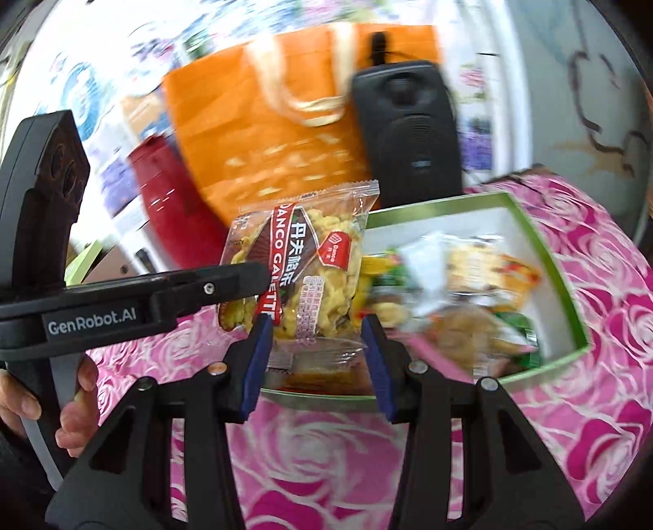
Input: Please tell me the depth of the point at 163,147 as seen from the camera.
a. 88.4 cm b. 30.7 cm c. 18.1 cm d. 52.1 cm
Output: b
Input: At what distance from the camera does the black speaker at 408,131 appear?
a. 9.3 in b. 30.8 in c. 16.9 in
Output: a
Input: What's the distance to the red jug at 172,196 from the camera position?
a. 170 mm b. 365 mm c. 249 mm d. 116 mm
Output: b
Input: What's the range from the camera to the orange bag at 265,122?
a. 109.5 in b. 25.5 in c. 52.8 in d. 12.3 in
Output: d
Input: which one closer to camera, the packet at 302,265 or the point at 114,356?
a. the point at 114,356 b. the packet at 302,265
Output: b
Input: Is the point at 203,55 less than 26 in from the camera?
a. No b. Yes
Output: b
